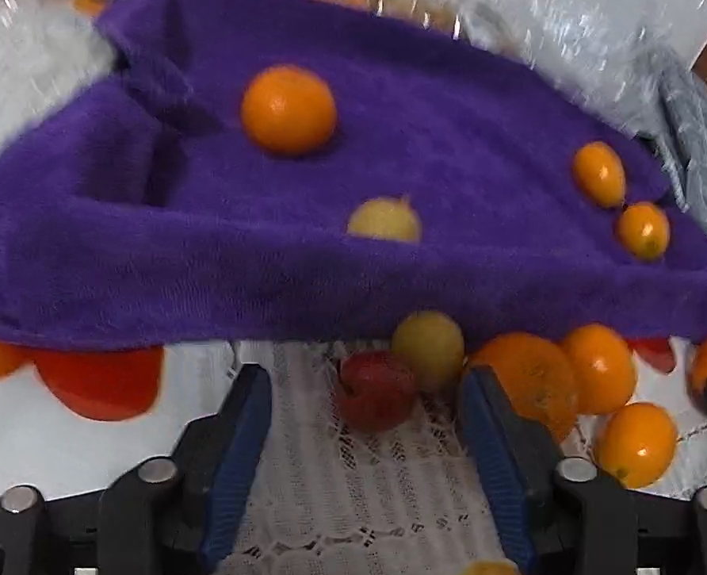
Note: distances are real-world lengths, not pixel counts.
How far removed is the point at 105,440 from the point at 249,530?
1.68 inches

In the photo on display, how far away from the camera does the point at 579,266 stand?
16.2 cm

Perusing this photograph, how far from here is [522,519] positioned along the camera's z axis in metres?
0.07

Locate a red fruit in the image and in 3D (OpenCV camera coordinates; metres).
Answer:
[375, 389], at (0.006, 0.027, 0.127)

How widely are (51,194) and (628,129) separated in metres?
0.34

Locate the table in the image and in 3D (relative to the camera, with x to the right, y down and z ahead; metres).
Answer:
(343, 558), at (-0.003, 0.071, 0.113)

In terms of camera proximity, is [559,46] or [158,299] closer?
[158,299]

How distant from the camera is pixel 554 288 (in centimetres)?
16.1

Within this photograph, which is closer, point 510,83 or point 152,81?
point 152,81

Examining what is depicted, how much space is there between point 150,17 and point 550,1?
0.971 feet

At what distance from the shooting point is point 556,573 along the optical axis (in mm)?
64

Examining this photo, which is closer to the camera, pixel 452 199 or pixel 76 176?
pixel 76 176

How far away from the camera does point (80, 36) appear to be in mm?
215

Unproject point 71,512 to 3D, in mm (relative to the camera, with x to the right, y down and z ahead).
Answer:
(-51, 41, 71)

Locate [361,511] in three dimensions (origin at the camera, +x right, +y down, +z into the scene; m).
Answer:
(0.002, 0.061, 0.124)

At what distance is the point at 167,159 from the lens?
0.533ft

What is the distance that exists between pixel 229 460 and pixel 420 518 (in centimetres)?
6.9

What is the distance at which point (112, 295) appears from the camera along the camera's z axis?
11.9cm

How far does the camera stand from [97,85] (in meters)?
0.14
